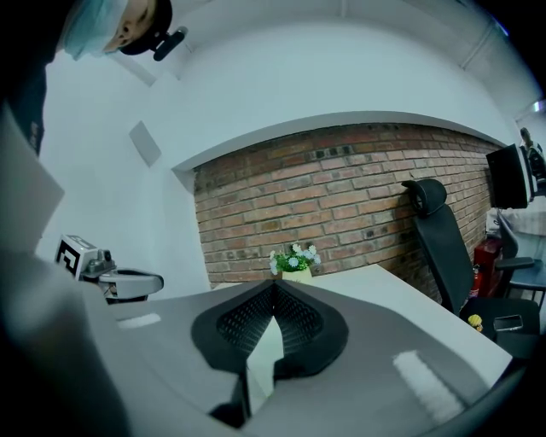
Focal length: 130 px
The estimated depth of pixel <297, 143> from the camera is 22.9 in.
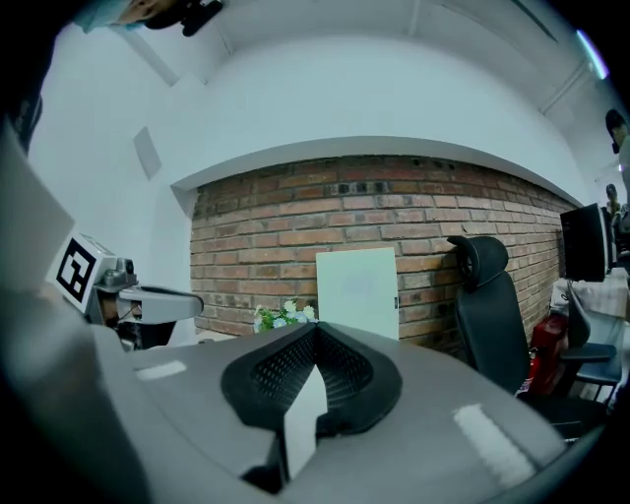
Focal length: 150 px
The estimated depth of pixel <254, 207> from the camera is 22.0 in.
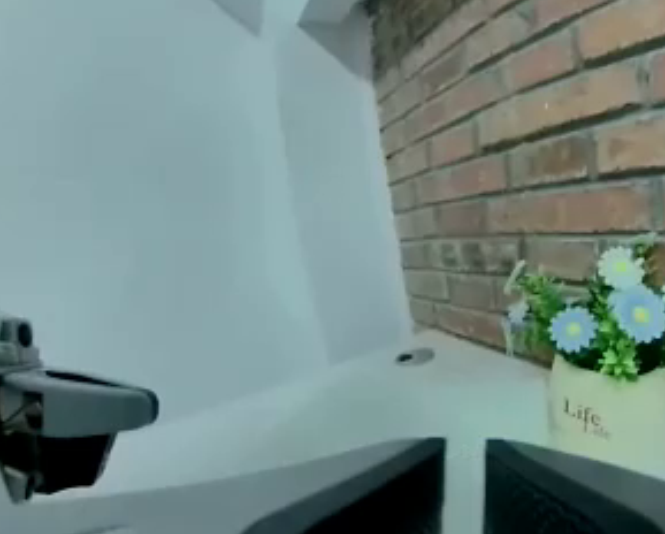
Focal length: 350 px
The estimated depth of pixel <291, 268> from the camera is 28.5 in.
